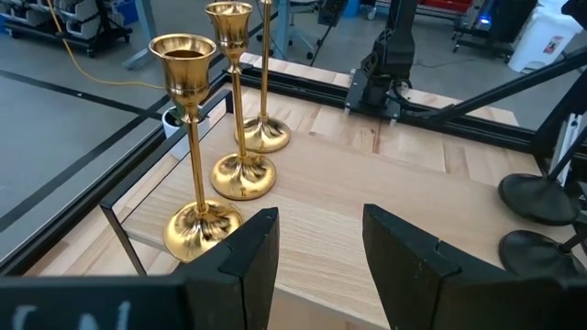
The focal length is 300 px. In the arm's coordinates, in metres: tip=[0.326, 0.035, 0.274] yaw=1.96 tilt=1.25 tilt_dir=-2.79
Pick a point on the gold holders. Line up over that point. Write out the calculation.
Gold holders: pixel (198, 220)
Going straight down, the gripper lands: below the picture
Error right in the picture ≈ -0.079 m
Error up in the picture ≈ 0.089 m
Picture right, in the arm's axes = (cos(yaw), sin(yaw)) = (cos(1.96), sin(1.96)) = (-0.379, 0.925)
Picture up, in the arm's axes = (-sin(yaw), cos(yaw)) = (-0.925, -0.379)
Move = error right · picture right + error up · picture up = -0.079 · (-0.379, 0.925) + 0.089 · (-0.925, -0.379) = (-0.052, -0.107) m
Goal = tip + move = (0.326, 0.035) + (-0.052, -0.107) = (0.274, -0.072) m
Length of the move = √((-0.052)² + (-0.107)²) = 0.119 m
Lined up before moving (within 0.02 m)? 0.119 ≥ 0.02, so no
